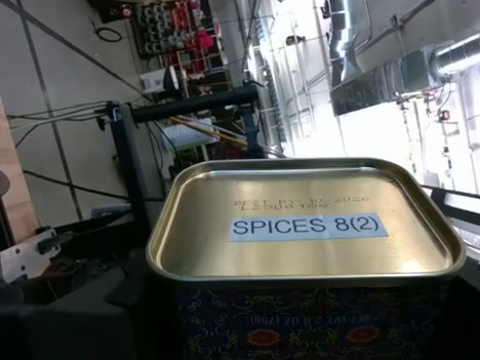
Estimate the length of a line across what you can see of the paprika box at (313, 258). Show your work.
True size ≈ 6.7 cm
Endpoints: (148, 260), (464, 258)
Size in pixels = √((464 − 148)² + (260 − 258)²) = 316 px
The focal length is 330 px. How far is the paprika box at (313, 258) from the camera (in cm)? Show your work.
Depth = focal length × true size / size in pixels = 330 × 6.7 / 316 = 7.0 cm
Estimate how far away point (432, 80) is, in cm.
241.1
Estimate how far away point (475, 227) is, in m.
1.618
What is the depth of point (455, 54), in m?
2.190
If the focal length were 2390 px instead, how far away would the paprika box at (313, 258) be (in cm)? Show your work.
Depth = focal length × true size / size in pixels = 2390 × 6.7 / 316 = 50.7 cm
